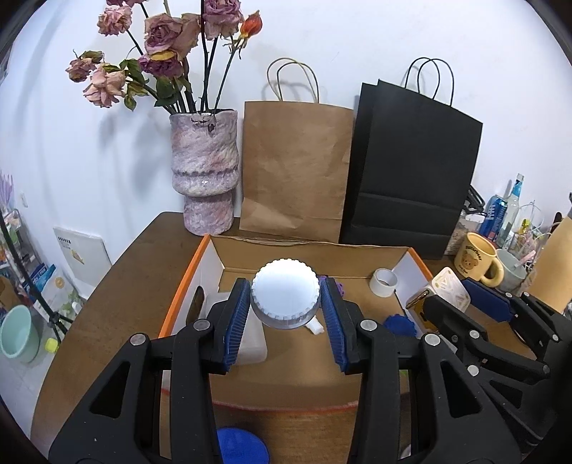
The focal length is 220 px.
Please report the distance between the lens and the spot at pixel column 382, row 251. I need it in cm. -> roughly 32.7 cm
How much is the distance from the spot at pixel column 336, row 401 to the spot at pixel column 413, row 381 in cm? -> roughly 18.2 cm
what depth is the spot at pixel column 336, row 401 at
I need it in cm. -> roughly 17.7 cm
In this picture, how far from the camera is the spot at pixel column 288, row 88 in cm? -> roughly 37.1 cm
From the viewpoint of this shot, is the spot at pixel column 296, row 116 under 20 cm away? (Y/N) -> N
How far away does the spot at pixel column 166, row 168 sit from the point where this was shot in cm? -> roughly 46.0 cm
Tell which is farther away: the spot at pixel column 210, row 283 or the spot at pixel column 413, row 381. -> the spot at pixel column 210, row 283
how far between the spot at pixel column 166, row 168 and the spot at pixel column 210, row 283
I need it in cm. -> roughly 33.5 cm
